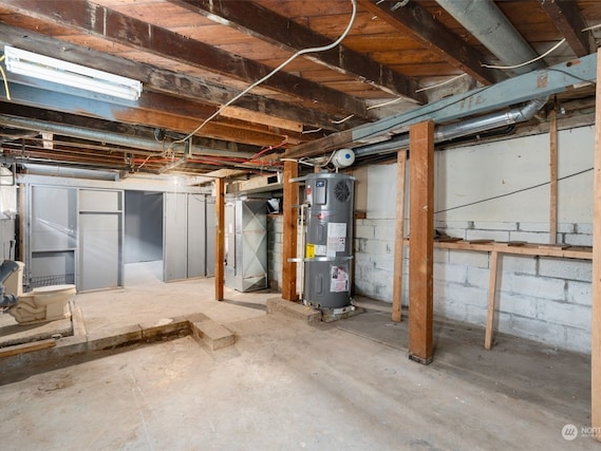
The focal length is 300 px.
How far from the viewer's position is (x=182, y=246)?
6.44 m

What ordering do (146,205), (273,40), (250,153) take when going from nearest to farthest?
(273,40) < (250,153) < (146,205)

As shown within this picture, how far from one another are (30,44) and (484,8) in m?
2.25

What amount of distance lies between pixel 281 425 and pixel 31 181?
5.50 meters

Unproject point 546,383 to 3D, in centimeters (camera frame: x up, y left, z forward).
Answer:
(-109, -170, 205)

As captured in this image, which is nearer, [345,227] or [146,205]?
[345,227]

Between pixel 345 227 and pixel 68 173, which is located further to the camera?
pixel 68 173

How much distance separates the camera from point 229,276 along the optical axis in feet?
18.9

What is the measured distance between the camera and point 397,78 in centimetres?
213

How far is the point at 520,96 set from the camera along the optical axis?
1.85m

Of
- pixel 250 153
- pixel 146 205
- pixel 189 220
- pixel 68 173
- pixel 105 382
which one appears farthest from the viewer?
pixel 146 205

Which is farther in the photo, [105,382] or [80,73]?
[105,382]

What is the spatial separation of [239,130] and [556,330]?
351cm

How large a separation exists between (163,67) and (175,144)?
4.48 feet

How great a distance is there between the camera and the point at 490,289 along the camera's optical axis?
8.30 ft

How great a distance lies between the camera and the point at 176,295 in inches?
203

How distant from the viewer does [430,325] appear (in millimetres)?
2346

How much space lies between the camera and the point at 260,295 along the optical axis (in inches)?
205

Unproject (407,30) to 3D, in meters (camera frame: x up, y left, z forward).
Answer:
(0.94, -0.51, 1.42)

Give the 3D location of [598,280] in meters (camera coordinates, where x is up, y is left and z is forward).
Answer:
(-0.28, -1.53, 1.52)

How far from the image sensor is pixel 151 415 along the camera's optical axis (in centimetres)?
180

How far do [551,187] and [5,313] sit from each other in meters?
6.51

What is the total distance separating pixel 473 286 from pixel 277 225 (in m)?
3.42
